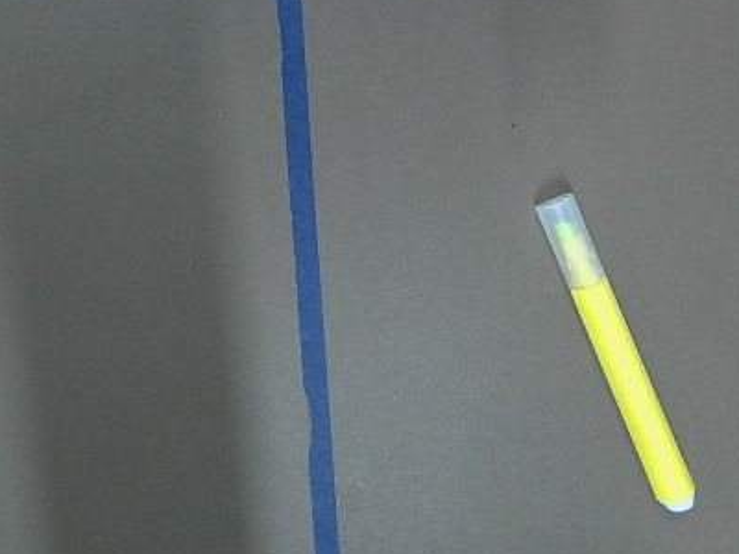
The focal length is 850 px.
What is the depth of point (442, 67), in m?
0.343
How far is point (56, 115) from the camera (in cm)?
34.7
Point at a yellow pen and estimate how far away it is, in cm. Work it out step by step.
Location: (638, 403)
Edge pixels: (553, 200), (683, 510)
Size in pixels = sqrt((683 - 553)^2 + (510 - 200)^2) = 336 px
Real size ≈ 13.9 cm
Distance from the camera = focal length * real size / size in pixels = 850 * 13.9 / 336 = 35.2 cm
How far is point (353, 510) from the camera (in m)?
0.356
